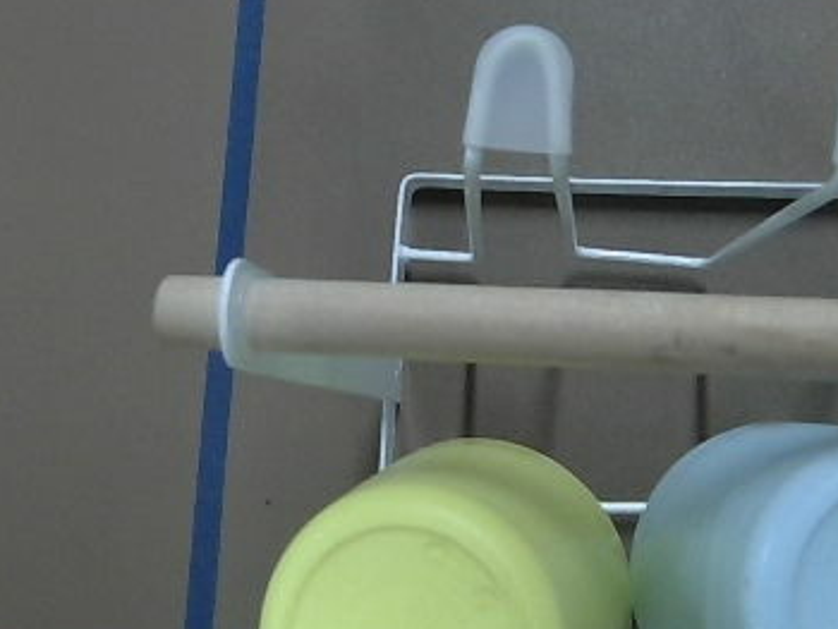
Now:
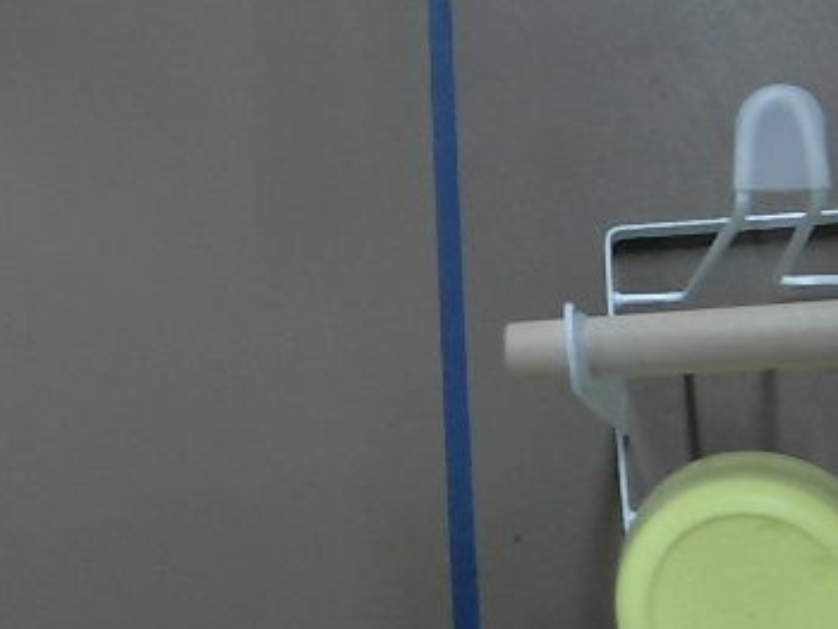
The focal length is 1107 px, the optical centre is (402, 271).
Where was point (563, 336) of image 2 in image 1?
[218, 299]
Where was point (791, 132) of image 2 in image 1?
[535, 85]
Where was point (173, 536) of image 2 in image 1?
out of view
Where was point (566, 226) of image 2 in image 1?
[365, 165]
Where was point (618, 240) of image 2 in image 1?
[416, 188]
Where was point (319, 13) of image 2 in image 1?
out of view
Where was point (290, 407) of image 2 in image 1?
[43, 334]
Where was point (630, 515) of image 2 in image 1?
hidden
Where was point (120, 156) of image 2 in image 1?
out of view
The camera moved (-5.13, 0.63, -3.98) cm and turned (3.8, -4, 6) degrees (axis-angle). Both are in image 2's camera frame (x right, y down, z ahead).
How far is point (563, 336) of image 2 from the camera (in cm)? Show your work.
Same point in image 1: (218, 299)
Lens distortion: small
Corrected for the turn = (218, 299) rotated by (-3.8, 4, -6) degrees = (304, 387)
Parallax in x = 304 - 563 = -259 px
Pixels from centre = 304 - 402 = -98 px
Depth = (focal length * move right - pixels from centre * move ahead) / parallax = (1107 * (-5.13) - (-98) * (-3.98)) / (-259) = (-5678.91 - 390.04) / (-259) = -6068.95 / (-259) = 23.4 cm
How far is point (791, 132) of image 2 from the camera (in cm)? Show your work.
Same point in image 1: (535, 85)
Lens distortion: small
Corrected for the turn = (535, 85) rotated by (-3.8, 4, -6) degrees = (596, 141)
Parallax in x = 596 - 791 = -195 px
Pixels from centre = 596 - 402 = 194 px
Depth = (focal length * move right - pixels from centre * move ahead) / parallax = (1107 * (-5.13) - 194 * (-3.98)) / (-195) = (-5678.91 - (-772.12)) / (-195) = -4906.79 / (-195) = 25.2 cm
